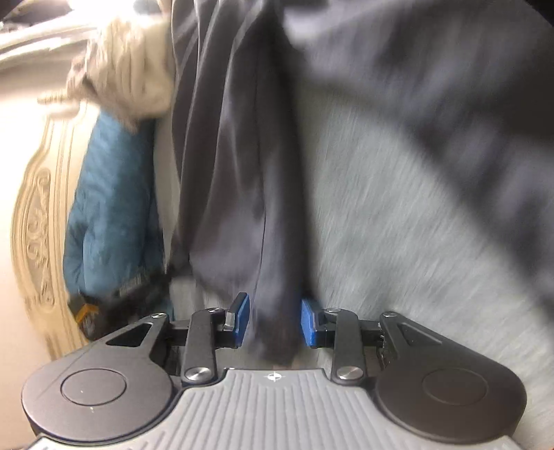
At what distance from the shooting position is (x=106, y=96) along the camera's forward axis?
42.0 centimetres

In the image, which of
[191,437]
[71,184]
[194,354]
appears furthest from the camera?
[71,184]

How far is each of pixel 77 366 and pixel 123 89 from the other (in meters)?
0.580

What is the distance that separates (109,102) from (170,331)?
613 mm

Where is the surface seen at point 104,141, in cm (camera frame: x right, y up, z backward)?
(-59.4, 33.8, -70.8)

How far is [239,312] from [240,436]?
2.47 inches

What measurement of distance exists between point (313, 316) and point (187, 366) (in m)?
0.052

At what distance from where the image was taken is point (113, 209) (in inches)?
26.22

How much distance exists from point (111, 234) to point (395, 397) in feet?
2.654

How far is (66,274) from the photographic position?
0.850 meters

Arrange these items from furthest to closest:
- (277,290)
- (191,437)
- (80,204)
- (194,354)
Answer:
(80,204)
(277,290)
(194,354)
(191,437)

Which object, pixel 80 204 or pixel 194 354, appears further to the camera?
pixel 80 204

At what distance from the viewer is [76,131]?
101.1 centimetres

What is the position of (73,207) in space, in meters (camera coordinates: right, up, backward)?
(-0.886, 0.136, -0.870)

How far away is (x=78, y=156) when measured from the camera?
1012 millimetres

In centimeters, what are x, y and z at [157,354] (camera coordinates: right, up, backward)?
(-3.7, -3.6, -6.8)

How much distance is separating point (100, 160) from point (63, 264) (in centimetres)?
53.8

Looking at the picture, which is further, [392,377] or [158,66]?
[158,66]

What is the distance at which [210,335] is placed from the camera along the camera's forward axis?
76mm

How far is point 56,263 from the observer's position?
91.3 centimetres

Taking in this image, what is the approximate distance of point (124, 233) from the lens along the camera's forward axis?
26.69 inches

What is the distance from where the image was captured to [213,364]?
2.49 inches

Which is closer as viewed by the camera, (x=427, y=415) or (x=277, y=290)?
(x=427, y=415)
